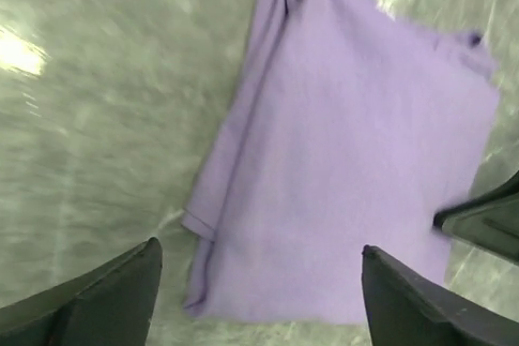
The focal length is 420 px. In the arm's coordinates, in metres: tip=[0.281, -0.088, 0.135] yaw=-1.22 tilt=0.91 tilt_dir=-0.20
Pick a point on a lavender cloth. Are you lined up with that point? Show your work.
Lavender cloth: pixel (355, 130)
Spot straight below the gripper: (155, 208)
Gap right in the picture ≈ 0.135 m
Gap up in the picture ≈ 0.049 m
Picture right, in the arm's axes = (cos(yaw), sin(yaw)) = (cos(-1.22), sin(-1.22)) = (0.344, -0.939)
Picture up, in the arm's axes = (-sin(yaw), cos(yaw)) = (0.939, 0.344)
Move = gap right × picture right + gap up × picture up = 0.135 × (0.344, -0.939) + 0.049 × (0.939, 0.344) = (0.092, -0.110) m
Target = tip + move = (0.281, -0.088) + (0.092, -0.110) = (0.373, -0.198) m
Distance to move = √(0.092² + (-0.110)²) = 0.143 m
Lined up (within 0.02 m)? 0.143 ≥ 0.02, so no
